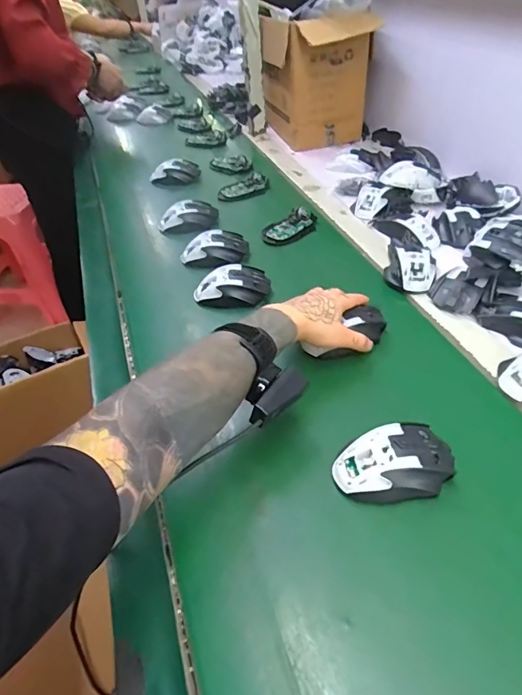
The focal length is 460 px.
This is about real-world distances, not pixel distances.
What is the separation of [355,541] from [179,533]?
16.5cm

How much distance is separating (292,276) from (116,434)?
1.527 ft

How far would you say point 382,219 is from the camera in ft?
2.688

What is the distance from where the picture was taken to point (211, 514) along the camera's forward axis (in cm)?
44.9

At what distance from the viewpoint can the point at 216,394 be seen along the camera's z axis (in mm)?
384

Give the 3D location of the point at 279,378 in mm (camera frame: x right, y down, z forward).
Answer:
(19, 32, 456)

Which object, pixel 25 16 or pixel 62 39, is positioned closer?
pixel 25 16

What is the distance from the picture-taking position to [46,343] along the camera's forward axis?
1.210 meters

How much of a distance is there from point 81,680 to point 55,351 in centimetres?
82.8

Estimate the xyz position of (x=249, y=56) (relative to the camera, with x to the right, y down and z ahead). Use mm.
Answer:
(-27, -686, 1075)

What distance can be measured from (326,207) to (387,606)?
711 mm

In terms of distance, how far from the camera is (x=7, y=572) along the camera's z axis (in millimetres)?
208

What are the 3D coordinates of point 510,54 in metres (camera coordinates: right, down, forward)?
(0.411, -0.484, 0.751)

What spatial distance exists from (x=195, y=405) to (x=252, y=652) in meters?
0.202

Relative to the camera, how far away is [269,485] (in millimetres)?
472

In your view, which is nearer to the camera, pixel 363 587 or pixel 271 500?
pixel 363 587

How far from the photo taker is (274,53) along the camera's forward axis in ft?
3.501

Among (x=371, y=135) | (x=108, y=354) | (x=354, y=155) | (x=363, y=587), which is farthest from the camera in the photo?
(x=371, y=135)

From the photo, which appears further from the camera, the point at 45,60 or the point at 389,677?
the point at 45,60

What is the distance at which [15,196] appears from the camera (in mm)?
1538

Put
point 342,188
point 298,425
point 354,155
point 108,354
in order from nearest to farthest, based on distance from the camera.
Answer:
point 298,425 → point 108,354 → point 342,188 → point 354,155

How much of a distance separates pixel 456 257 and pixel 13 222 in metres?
1.488

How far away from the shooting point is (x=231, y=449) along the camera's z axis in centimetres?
51.1
